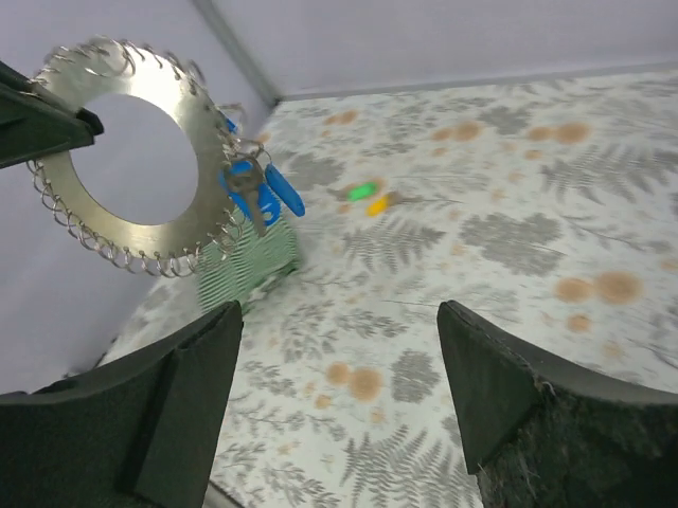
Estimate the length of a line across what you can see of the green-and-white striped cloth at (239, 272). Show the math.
True size ~ 19.5 cm
Opposite edges: (201, 305), (292, 227)
Size in pixels = sqrt((292 - 201)**2 + (305 - 227)**2) = 120 px
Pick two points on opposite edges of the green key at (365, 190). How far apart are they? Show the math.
True size ~ 5.0 cm
Opposite edges: (348, 196), (377, 187)
Size in pixels = sqrt((377 - 348)**2 + (196 - 187)**2) = 30 px
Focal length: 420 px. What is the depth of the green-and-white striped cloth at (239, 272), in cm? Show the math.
Distance from the camera = focal length * true size / size in pixels = 420 * 19.5 / 120 = 68.2 cm
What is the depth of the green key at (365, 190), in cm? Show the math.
Distance from the camera = focal length * true size / size in pixels = 420 * 5.0 / 30 = 70.0 cm
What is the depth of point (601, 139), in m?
0.524
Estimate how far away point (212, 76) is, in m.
0.886
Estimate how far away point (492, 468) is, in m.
0.098
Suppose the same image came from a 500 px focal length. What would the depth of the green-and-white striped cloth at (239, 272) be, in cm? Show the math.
Distance from the camera = focal length * true size / size in pixels = 500 * 19.5 / 120 = 81.2 cm
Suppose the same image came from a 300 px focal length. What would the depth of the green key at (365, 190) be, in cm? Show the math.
Distance from the camera = focal length * true size / size in pixels = 300 * 5.0 / 30 = 50.0 cm
